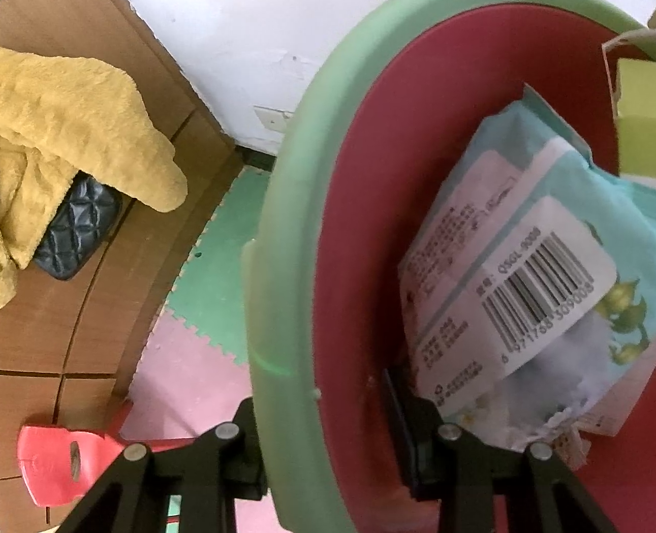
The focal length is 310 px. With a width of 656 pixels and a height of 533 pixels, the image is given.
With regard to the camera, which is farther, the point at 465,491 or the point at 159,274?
the point at 159,274

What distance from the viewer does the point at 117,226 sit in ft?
1.95

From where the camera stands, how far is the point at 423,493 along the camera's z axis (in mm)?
63

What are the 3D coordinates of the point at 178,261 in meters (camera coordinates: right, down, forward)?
(-0.475, -0.022, 0.926)

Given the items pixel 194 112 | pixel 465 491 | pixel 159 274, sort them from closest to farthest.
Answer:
pixel 465 491 < pixel 194 112 < pixel 159 274

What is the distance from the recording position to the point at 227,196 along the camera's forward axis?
3.286ft

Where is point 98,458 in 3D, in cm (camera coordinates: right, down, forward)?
(-71.5, 56.4, 63.6)

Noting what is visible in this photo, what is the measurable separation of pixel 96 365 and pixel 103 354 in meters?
0.04

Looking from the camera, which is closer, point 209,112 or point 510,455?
point 510,455

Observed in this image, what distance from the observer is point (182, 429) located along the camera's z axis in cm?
87.5

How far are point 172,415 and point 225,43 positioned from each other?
1.06m

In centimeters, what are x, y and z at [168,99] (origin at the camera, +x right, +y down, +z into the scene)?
(-35.8, -38.1, 57.3)

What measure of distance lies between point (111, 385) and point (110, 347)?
168 millimetres

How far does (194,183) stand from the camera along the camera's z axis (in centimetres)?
81.7

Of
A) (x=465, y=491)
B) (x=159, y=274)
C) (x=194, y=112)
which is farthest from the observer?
(x=159, y=274)

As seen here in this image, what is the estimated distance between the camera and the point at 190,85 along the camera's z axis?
608mm

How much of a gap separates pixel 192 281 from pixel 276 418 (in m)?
1.00

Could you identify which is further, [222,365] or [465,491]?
[222,365]

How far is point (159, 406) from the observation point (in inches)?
35.60

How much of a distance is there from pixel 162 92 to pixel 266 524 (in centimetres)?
123.7

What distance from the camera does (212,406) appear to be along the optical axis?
0.87 metres

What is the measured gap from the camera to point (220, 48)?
1.494 feet

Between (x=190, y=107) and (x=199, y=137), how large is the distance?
99mm
